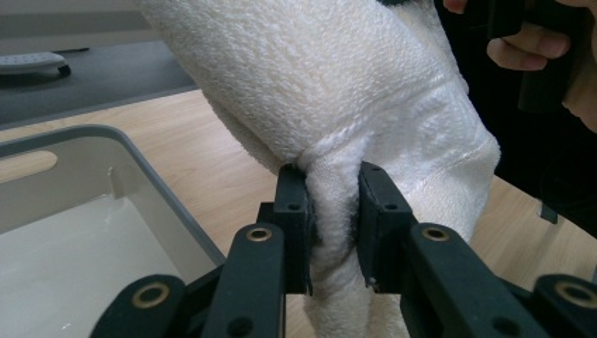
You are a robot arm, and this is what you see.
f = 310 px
Quick one: depth of the towel located at x=338, y=211?
8.9 cm
Of the spot at x=493, y=189 and the spot at x=24, y=52, which has the smaller depth?
The spot at x=493, y=189
Okay, the spot at x=149, y=176 versus the spot at x=473, y=169: which one's closer to the camera?
The spot at x=473, y=169
